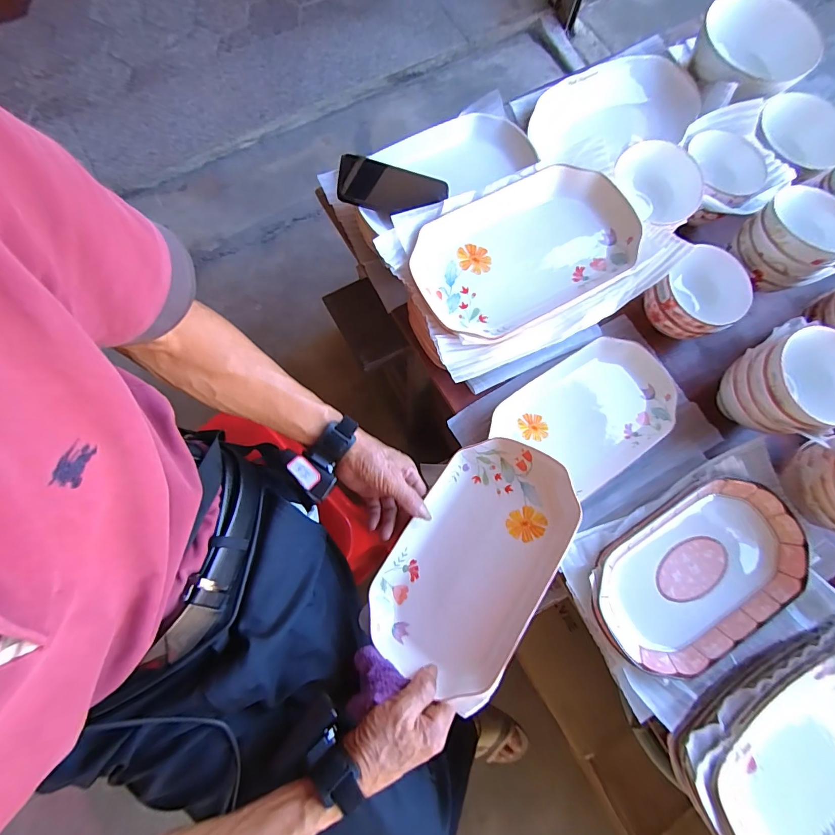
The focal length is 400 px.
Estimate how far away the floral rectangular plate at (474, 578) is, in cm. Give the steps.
Edge pixels: (546, 453), (406, 679)
Actual size ≈ 31.7 cm
Size in the image = √((546 − 406)² + (679 − 453)²) = 266 px
Depth = focal length × actual size / size in the image = 400 × 31.7 / 266 = 47.7 cm
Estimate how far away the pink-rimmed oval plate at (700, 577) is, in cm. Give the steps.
Edge pixels: (610, 643), (789, 509)
Actual size ≈ 28.7 cm
Size in the image = √((789 − 610)² + (643 − 509)²) = 224 px
Depth = focal length × actual size / size in the image = 400 × 28.7 / 224 = 51.2 cm
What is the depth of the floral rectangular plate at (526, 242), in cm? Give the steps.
Edge pixels: (425, 301), (627, 200)
Actual size ≈ 28.6 cm
Size in the image = √((627 − 425)² + (301 − 200)²) = 226 px
Depth = focal length × actual size / size in the image = 400 × 28.6 / 226 = 50.6 cm
